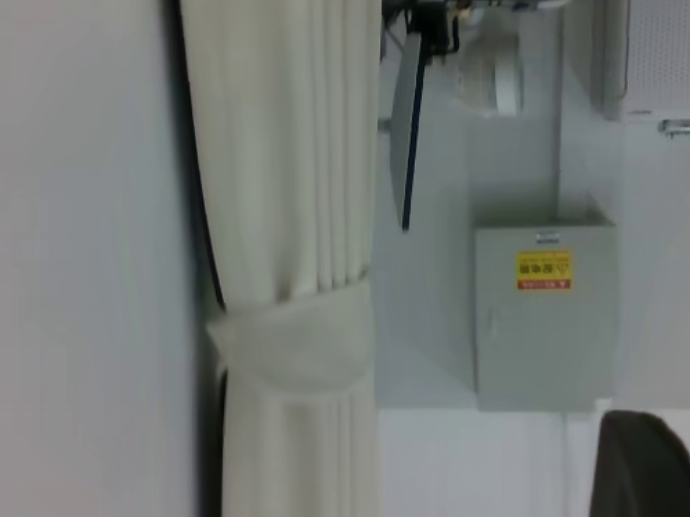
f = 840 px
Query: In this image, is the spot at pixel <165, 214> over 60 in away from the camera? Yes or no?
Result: no
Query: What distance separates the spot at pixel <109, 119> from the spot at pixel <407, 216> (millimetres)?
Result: 1113 mm
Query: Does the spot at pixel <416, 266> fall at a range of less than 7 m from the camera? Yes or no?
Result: yes
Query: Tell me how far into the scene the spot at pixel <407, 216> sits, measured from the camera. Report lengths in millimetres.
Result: 1661 mm
